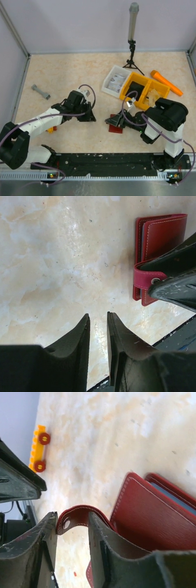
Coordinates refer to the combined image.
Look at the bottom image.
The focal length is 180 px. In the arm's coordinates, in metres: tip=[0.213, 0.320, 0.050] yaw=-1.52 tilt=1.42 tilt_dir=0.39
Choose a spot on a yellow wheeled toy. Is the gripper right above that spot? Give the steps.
Yellow wheeled toy: pixel (39, 449)
Where the gripper would land: (77, 515)
Gap right in the picture ≈ -0.222 m
Gap up in the picture ≈ 0.196 m
Picture right, in the arm's axes = (cos(yaw), sin(yaw)) = (cos(-1.52), sin(-1.52)) = (0.051, -0.999)
Picture up, in the arm's axes = (-sin(yaw), cos(yaw)) = (0.999, 0.051)
Move = gap right * picture right + gap up * picture up = -0.222 * (0.051, -0.999) + 0.196 * (0.999, 0.051) = (0.184, 0.232) m
New position = tip + move = (0.213, 0.320) + (0.184, 0.232) = (0.397, 0.552) m
Distance to move = sqrt(0.184^2 + 0.232^2) = 0.296 m
Lined up (within 0.02 m)? 0.296 >= 0.02, so no
